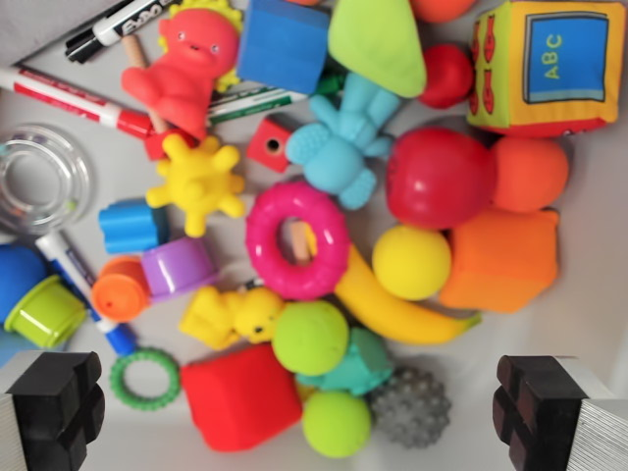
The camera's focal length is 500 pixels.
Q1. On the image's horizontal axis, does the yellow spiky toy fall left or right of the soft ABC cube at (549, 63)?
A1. Left.

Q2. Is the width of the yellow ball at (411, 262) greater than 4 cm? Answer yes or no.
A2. Yes.

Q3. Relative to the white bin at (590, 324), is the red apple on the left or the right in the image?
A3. Left.

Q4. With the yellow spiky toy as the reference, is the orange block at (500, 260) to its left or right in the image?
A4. Right.

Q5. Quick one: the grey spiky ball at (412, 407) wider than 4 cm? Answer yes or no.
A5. Yes.

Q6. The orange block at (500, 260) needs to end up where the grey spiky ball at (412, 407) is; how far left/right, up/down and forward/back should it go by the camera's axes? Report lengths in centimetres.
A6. 6.4 cm left, 12.3 cm down and 2.4 cm forward.

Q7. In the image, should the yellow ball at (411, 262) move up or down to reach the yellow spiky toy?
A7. Up.

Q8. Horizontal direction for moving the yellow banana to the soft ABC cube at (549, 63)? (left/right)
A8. Right.

